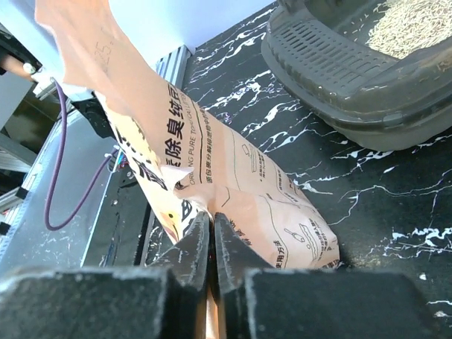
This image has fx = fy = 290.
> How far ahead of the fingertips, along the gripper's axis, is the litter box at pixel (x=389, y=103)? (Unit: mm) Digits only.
109
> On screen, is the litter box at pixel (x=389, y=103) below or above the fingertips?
above
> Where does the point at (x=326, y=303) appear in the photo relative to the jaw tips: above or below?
below
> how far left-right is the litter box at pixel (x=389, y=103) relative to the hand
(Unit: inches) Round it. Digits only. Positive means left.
-5
